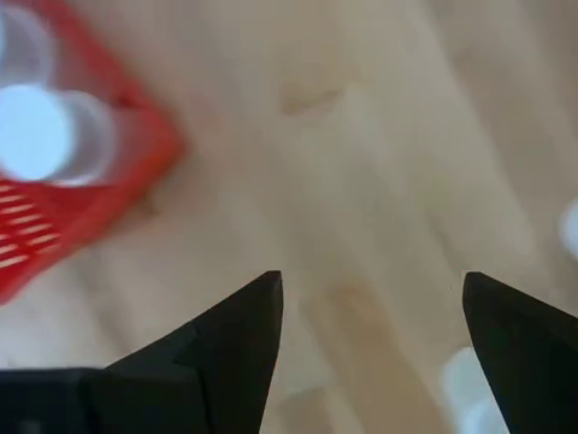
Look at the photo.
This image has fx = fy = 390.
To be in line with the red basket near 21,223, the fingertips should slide 0.18 metres to the left.
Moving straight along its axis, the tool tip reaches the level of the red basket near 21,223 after 0.09 metres.
